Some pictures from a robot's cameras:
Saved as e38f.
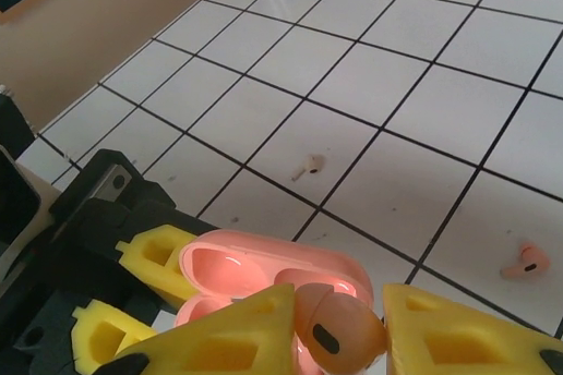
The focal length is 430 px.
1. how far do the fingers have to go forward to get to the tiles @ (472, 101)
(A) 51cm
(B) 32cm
B
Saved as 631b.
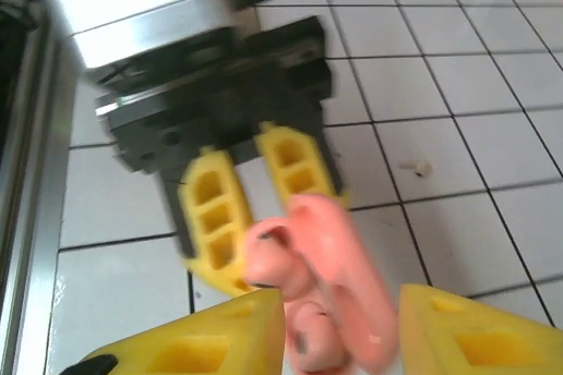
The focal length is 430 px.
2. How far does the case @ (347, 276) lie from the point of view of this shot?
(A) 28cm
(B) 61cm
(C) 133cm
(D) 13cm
D
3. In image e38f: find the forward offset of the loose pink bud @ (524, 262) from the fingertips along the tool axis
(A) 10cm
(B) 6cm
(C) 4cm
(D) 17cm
D
